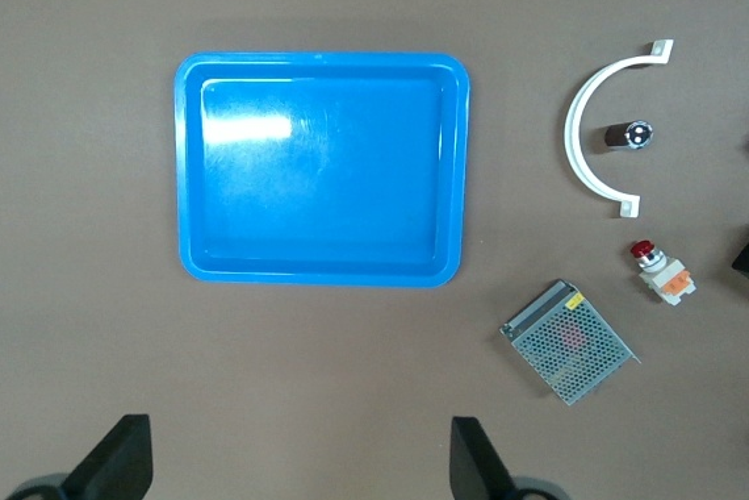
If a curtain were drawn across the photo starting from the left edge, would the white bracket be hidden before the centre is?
no
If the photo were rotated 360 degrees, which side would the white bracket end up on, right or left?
right
